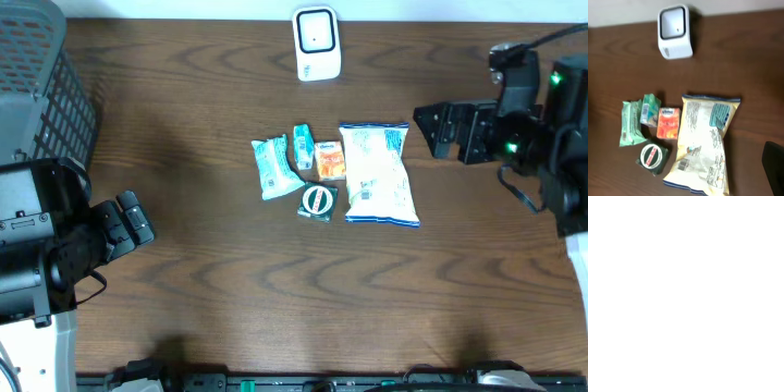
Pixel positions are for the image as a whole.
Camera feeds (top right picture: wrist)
vertical aim offset for the scanner near x=674, y=31, gripper frame = 35 millimeters up
left/right shift for the chip bag near x=703, y=144 = 75 millimeters right
side shift to align with the scanner near x=674, y=31 = 19 millimeters right
jaw tips to the chip bag near x=703, y=144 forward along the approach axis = 218 millimeters
